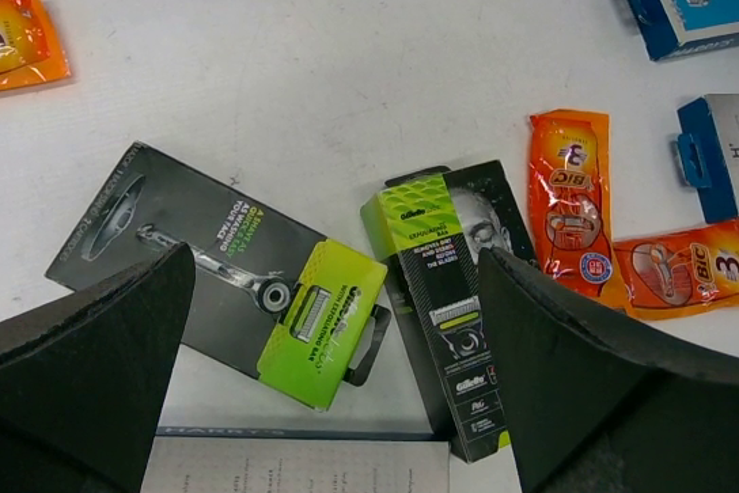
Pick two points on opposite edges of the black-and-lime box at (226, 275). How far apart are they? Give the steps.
Real size ≈ 19.9 cm
Opposite edges: (90, 208), (378, 350)
Size in the image = √((378 − 90)² + (350 − 208)²) = 321 px
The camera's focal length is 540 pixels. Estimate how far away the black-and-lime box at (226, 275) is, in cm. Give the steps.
Depth = focal length × real size / size in the image = 540 × 19.9 / 321 = 33.5 cm
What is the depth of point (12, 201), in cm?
35.8
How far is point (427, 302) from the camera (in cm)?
34.6
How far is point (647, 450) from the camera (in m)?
0.064
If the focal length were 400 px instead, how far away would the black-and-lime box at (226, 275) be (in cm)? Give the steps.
Depth = focal length × real size / size in the image = 400 × 19.9 / 321 = 24.8 cm
